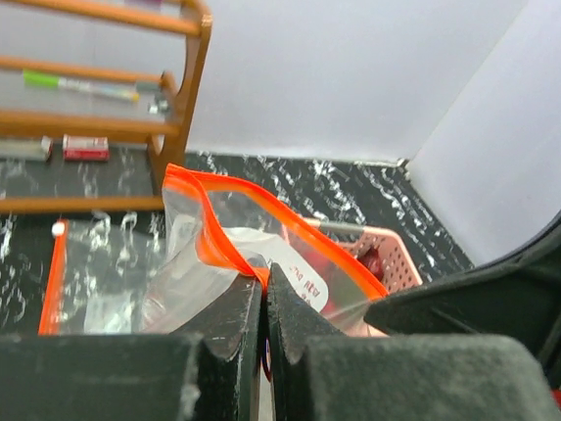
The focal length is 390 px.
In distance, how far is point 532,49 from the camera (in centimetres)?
77.4

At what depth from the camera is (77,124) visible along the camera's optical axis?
1.472 ft

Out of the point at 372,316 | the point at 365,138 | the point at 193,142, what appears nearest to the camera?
the point at 372,316

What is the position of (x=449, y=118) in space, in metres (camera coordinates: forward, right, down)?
(0.935, 0.407, -0.219)

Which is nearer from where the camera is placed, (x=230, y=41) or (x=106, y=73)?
(x=106, y=73)

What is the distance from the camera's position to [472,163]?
87.6 cm

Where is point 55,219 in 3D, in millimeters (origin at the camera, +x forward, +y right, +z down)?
(528, -317, 13)

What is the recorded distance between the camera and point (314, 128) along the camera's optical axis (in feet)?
2.796

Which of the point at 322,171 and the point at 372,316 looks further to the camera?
the point at 322,171

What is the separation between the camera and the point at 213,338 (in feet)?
0.247

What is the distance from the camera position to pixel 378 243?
2.070 feet

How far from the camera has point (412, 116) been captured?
3.035ft

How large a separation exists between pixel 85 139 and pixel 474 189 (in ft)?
2.611

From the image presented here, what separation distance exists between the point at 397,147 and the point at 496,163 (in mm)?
239

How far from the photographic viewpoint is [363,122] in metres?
0.891

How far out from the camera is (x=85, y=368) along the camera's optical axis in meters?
0.031

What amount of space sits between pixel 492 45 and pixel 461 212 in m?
0.368

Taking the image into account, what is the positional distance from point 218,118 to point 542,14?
660mm

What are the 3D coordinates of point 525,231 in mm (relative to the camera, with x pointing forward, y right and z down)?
(762, 482, 42)

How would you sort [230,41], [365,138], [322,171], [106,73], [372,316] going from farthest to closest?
[365,138]
[322,171]
[230,41]
[106,73]
[372,316]

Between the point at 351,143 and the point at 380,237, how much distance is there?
0.361 metres

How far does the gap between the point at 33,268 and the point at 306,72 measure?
56.9 centimetres

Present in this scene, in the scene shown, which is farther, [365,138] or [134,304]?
[365,138]
